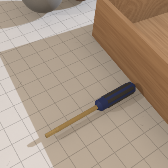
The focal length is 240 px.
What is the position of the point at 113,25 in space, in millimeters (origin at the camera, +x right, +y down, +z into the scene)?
(30, -60, 247)

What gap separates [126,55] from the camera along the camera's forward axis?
0.25 meters

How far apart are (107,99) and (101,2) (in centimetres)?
10.4

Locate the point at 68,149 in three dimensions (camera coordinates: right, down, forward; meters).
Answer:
(-0.013, 0.055, 0.202)

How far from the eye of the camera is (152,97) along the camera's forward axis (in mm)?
231

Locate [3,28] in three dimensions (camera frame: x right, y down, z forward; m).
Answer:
(-0.099, -0.068, 0.291)

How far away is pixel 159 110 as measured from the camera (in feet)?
0.75

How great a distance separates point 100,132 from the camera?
0.21 metres

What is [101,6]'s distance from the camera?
254 mm

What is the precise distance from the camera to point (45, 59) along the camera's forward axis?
10.41 inches

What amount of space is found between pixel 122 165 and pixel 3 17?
0.23 m

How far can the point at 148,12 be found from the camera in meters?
0.31

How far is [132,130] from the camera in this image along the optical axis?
0.22m

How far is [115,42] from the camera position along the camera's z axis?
0.25 metres

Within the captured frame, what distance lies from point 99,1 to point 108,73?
76 mm

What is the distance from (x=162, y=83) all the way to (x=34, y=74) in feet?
0.42

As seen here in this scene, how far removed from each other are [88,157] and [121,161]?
0.092 feet
